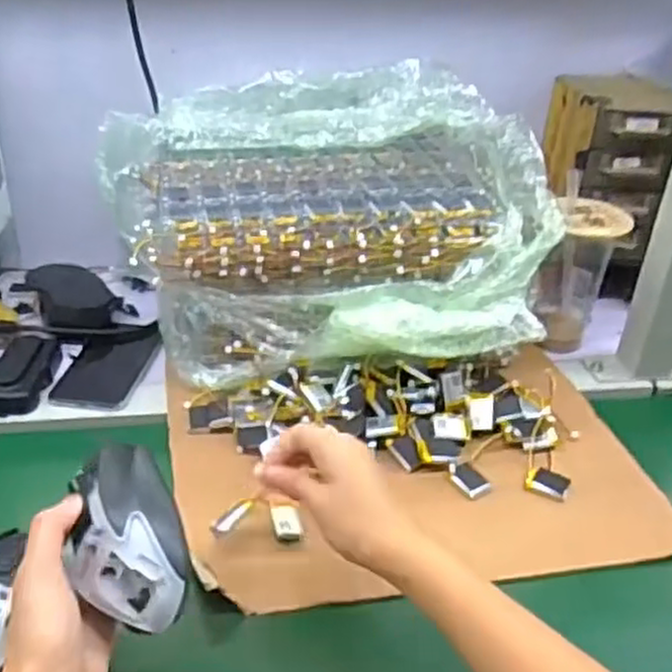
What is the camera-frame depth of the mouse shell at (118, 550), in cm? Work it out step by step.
Edge pixels: (132, 443), (134, 631)
Real size across the line of sight ~ 10.2 cm
Apparent size = sqrt((134 - 132)**2 + (631 - 443)**2) = 188 px
Focal length ~ 750 px
Distance = focal length * real size / apparent size = 750 * 10.2 / 188 = 40.7 cm
